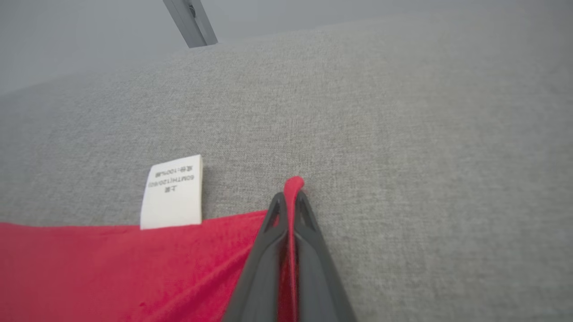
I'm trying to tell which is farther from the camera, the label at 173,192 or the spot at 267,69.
the spot at 267,69
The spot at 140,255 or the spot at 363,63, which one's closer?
the spot at 140,255
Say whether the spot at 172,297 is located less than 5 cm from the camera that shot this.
nope
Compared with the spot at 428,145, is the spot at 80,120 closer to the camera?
nope
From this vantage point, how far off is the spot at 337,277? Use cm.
about 6.1 cm
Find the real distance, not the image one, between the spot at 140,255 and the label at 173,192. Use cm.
about 2.8 cm
